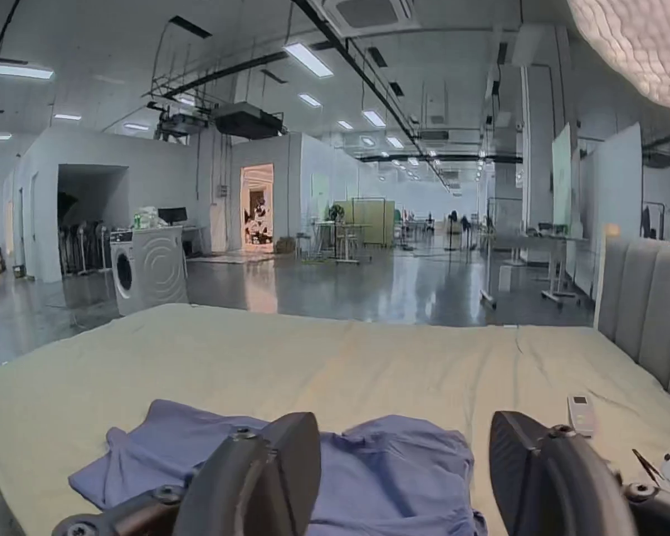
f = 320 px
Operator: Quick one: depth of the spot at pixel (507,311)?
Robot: 274.6 centimetres
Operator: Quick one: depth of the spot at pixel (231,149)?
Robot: 845.8 centimetres
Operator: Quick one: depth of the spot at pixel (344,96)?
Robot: 764.9 centimetres
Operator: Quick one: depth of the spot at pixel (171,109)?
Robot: 682.3 centimetres
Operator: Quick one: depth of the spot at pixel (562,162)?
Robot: 318.4 centimetres
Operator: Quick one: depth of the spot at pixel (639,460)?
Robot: 28.0 centimetres
